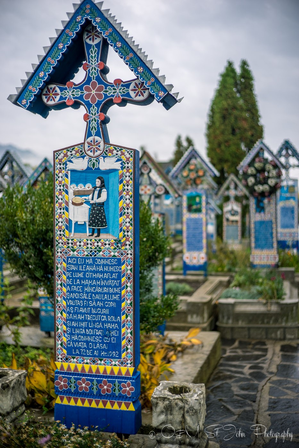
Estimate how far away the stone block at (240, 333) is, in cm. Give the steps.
Edge pixels: (229, 332), (250, 332)
Actual size ≈ 40.8 cm
Size in pixels = 250 - 229 = 21 px
Focal length ≈ 420 px
Distance = focal length · actual size / size in pixels = 420 · 40.8 / 21 = 816.0 cm
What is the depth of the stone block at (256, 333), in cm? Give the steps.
Edge pixels: (248, 333), (266, 333)
Actual size ≈ 34.0 cm
Size in pixels = 266 - 248 = 18 px
Distance = focal length · actual size / size in pixels = 420 · 34.0 / 18 = 793.3 cm
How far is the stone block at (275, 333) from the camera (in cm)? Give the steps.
Edge pixels: (265, 333), (285, 333)
Actual size ≈ 37.9 cm
Size in pixels = 285 - 265 = 20 px
Distance = focal length · actual size / size in pixels = 420 · 37.9 / 20 = 795.9 cm
